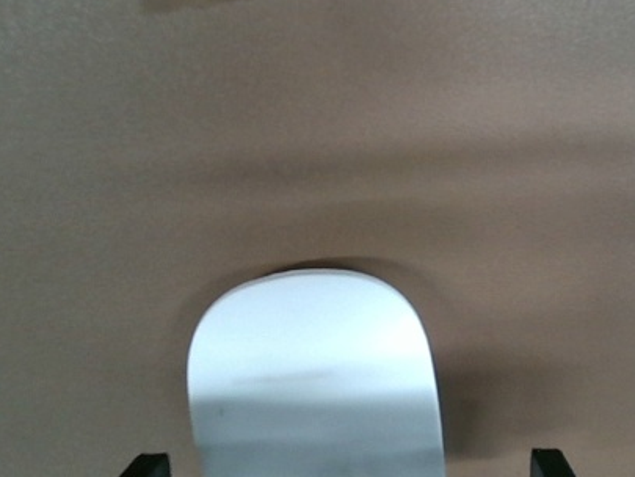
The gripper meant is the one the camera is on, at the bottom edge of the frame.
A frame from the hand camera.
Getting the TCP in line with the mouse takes 0.3 in left and 0.9 in up.
